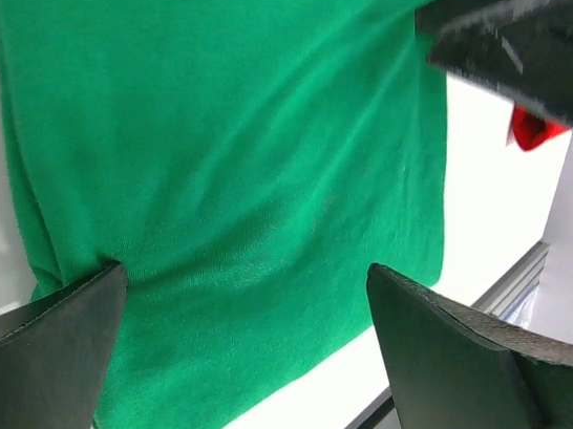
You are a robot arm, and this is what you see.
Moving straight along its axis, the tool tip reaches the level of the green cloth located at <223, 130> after 45 mm.
